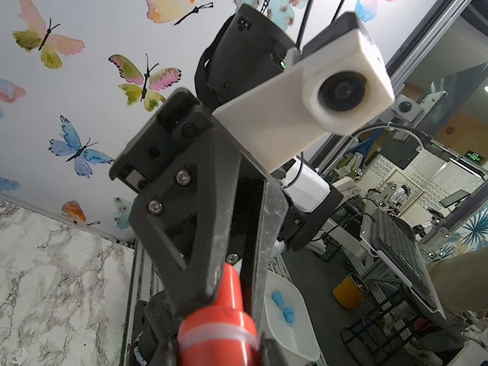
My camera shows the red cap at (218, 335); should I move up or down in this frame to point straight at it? up
